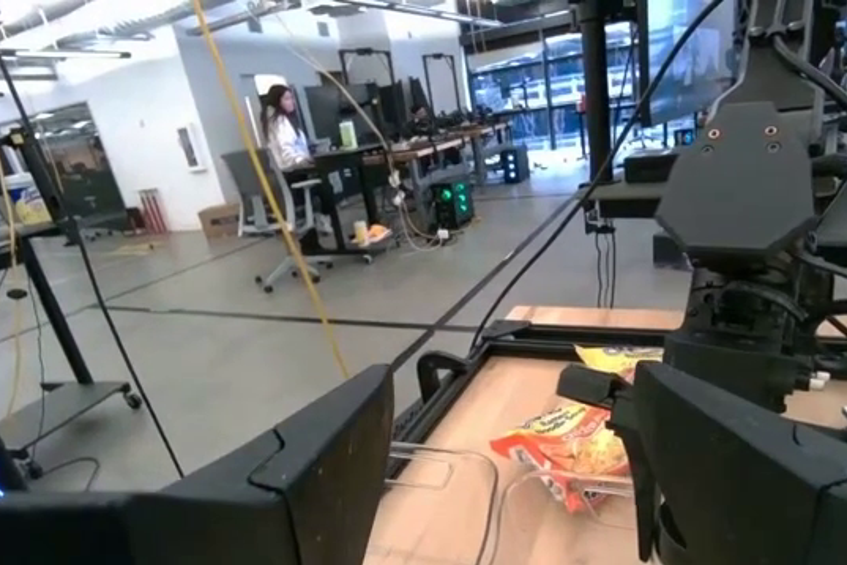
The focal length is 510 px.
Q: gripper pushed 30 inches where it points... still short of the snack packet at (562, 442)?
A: no
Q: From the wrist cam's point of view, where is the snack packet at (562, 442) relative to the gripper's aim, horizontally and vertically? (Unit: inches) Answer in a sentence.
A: Slide 3 inches right and 9 inches down.
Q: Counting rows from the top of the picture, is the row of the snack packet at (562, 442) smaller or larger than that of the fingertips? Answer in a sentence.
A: The row number is larger for the snack packet at (562, 442).
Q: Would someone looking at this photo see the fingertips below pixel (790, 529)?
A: No.
